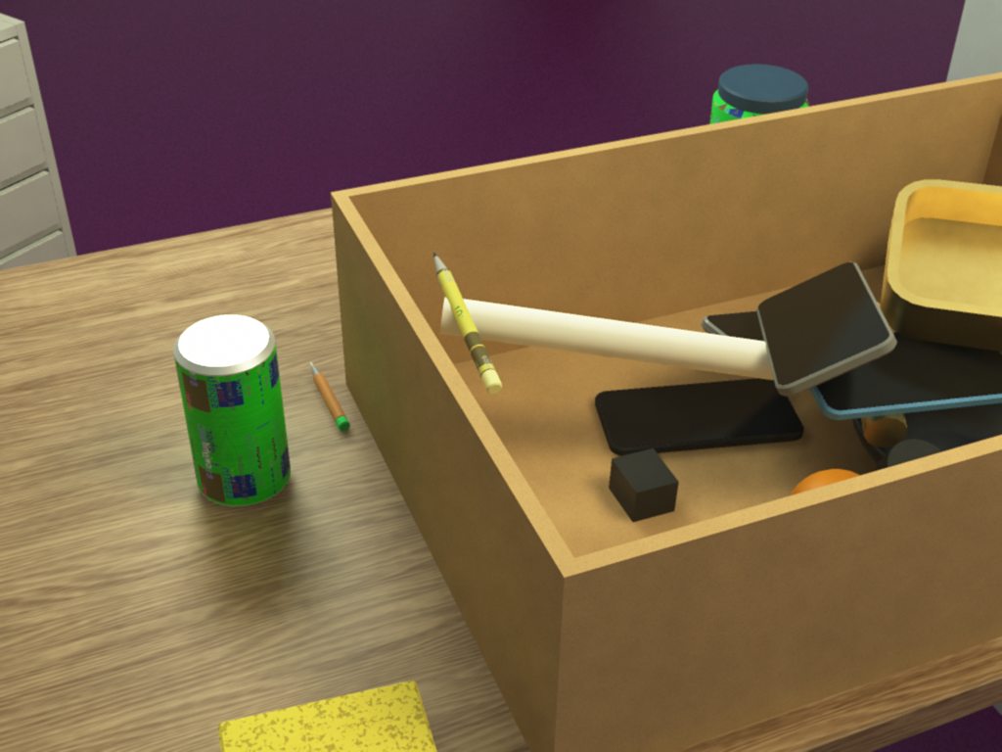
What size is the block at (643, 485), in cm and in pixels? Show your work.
Physical size: about 4.6 cm
Edges: (635, 452), (651, 516)
Apparent size = sqrt((651 - 635)^2 + (516 - 452)^2) = 66 px
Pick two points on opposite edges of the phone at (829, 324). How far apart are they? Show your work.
Physical size: about 7.6 cm
Edges: (767, 354), (877, 303)
Apparent size = sqrt((877 - 767)^2 + (354 - 303)^2) = 121 px
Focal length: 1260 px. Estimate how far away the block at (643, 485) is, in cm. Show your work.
Distance = focal length * physical size / apparent size = 1260 * 4.6 / 66 = 87.8 cm
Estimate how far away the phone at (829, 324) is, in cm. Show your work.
Distance = focal length * physical size / apparent size = 1260 * 7.6 / 121 = 79.1 cm
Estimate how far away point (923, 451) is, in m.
0.81
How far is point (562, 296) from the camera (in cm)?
100.9
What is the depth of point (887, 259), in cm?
87.4
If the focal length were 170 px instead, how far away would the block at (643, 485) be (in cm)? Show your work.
Distance = focal length * physical size / apparent size = 170 * 4.6 / 66 = 11.8 cm
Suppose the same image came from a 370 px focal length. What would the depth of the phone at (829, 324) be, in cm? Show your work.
Distance = focal length * physical size / apparent size = 370 * 7.6 / 121 = 23.2 cm
